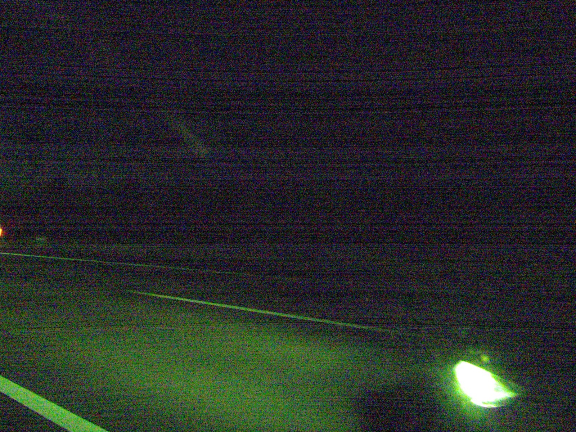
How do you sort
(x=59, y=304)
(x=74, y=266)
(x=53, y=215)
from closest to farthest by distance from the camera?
(x=59, y=304)
(x=74, y=266)
(x=53, y=215)

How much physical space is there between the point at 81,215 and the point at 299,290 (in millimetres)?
57603

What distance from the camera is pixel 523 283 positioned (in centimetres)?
979

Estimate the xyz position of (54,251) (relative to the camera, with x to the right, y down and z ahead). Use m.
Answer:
(-14.69, 2.14, 22.34)

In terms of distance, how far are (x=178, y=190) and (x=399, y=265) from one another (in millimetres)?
36581

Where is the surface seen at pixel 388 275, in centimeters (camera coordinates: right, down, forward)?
(328, 186, 1146)

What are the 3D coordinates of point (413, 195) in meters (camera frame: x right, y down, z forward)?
(15.19, -2.36, 42.74)

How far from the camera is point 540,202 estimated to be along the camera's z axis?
73.1ft

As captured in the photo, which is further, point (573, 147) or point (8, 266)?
point (573, 147)

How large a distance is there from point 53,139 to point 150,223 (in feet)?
150

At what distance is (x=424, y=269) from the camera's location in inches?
485

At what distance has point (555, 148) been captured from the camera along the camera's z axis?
23.3 meters

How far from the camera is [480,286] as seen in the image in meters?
9.27

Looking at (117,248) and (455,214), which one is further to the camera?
(455,214)

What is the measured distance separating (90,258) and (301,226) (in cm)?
2394

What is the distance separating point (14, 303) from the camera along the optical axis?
7061mm

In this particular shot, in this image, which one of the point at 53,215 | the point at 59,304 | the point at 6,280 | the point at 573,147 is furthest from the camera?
the point at 53,215

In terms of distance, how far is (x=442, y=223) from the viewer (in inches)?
1568

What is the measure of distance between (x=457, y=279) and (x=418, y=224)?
1171 inches

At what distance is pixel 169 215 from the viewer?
4501cm

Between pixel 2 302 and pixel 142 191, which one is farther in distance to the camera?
pixel 142 191

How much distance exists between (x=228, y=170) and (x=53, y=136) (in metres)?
54.4

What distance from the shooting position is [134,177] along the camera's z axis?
54867mm
